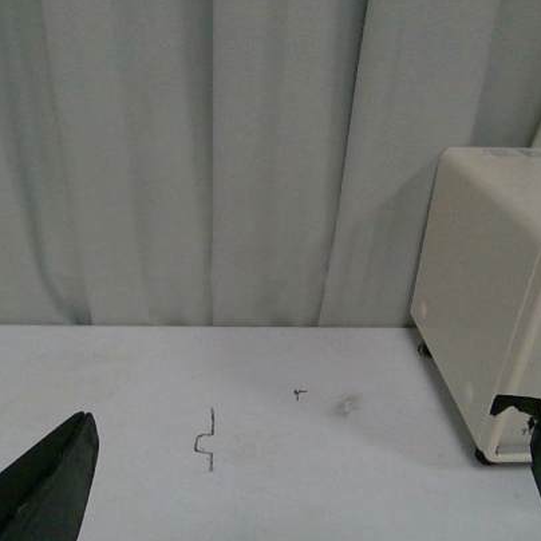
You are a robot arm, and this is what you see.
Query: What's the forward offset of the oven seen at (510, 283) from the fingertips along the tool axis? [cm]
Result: In the pointing direction, the distance still to close between the jaws and the oven seen at (510, 283) is 23 cm.
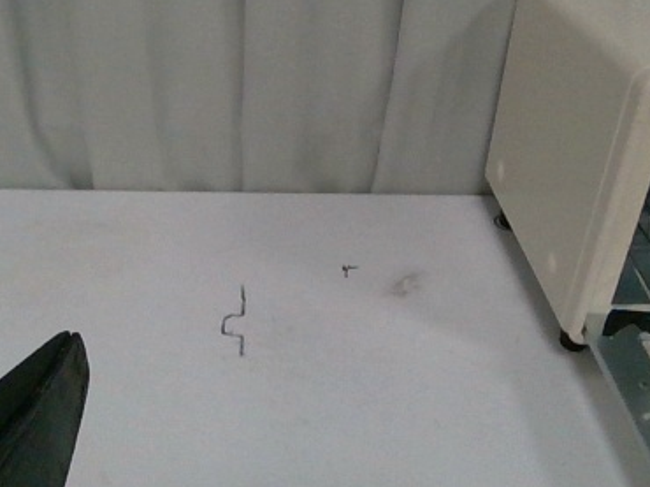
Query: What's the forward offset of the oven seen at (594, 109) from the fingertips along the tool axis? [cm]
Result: In the pointing direction, the distance still to close between the jaws and the oven seen at (594, 109) is 28 cm.
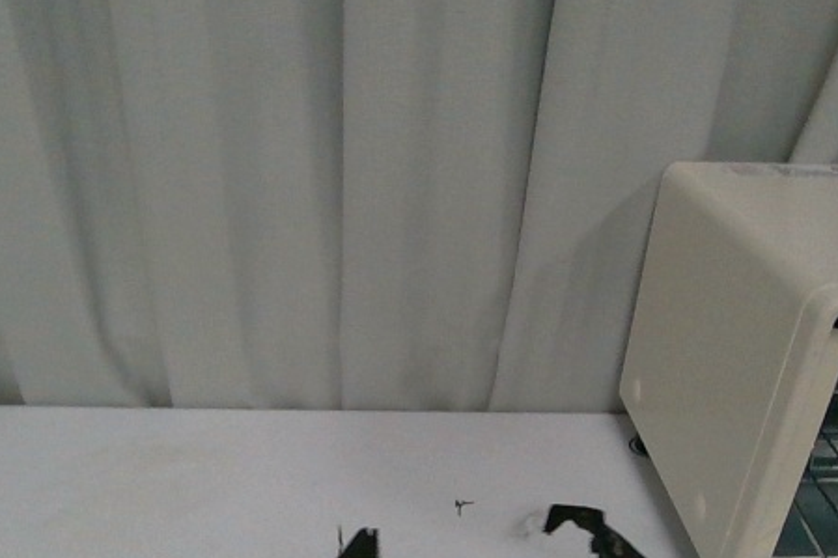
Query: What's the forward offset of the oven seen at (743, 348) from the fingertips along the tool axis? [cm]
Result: In the pointing direction, the distance still to close between the jaws and the oven seen at (743, 348) is 25 cm.
